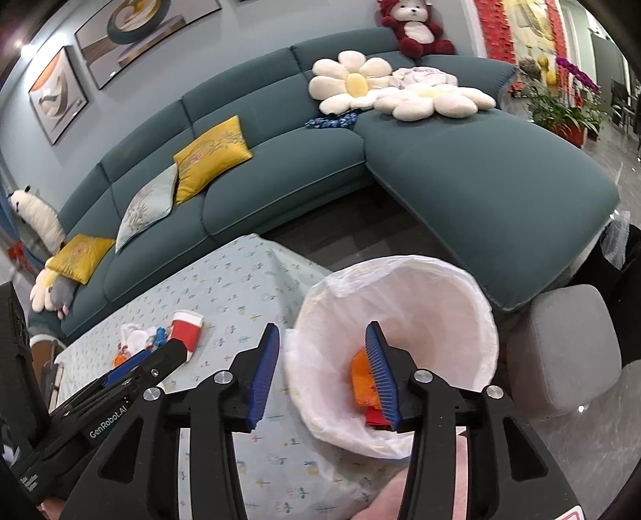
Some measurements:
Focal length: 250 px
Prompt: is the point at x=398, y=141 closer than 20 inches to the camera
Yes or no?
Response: No

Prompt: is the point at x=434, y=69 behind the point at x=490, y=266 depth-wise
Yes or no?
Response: Yes

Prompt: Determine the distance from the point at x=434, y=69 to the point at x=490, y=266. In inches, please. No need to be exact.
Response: 52 inches

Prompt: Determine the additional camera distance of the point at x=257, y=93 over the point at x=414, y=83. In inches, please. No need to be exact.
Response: 6 inches

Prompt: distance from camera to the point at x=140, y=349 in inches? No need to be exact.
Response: 15 inches

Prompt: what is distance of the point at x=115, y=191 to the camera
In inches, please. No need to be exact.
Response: 46 inches

